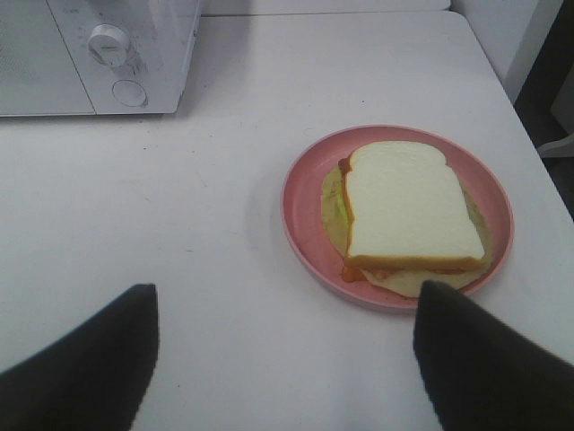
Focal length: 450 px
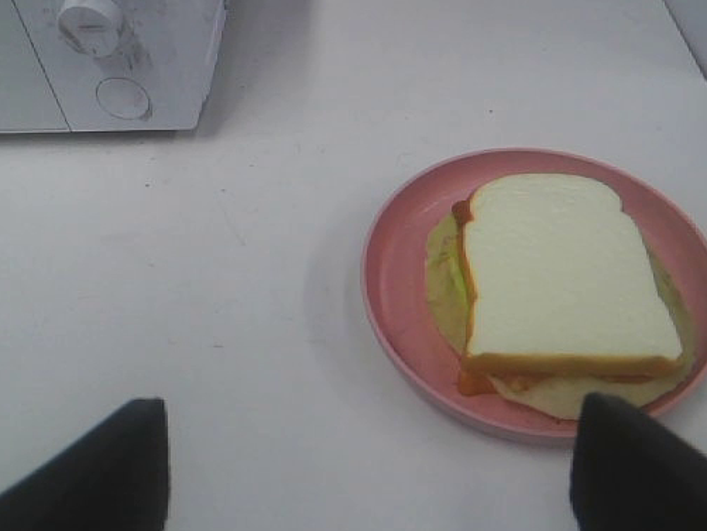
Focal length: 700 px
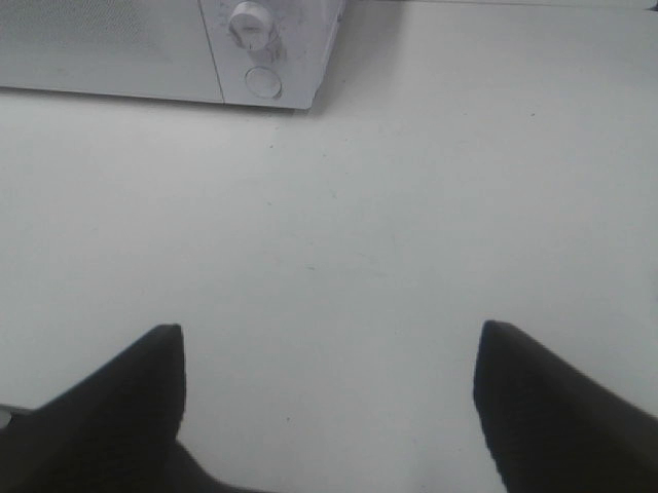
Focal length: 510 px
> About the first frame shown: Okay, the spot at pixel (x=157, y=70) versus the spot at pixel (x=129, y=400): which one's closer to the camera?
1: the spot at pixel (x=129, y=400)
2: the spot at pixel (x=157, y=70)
1
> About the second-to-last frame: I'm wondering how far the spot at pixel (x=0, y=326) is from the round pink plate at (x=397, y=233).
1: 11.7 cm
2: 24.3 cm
2
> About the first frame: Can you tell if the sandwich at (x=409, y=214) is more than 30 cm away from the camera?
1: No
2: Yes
2
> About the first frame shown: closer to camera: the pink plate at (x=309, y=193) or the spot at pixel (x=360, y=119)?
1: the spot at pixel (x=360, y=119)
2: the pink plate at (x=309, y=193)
2
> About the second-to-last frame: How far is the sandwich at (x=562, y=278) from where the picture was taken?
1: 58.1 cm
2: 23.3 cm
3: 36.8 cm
3
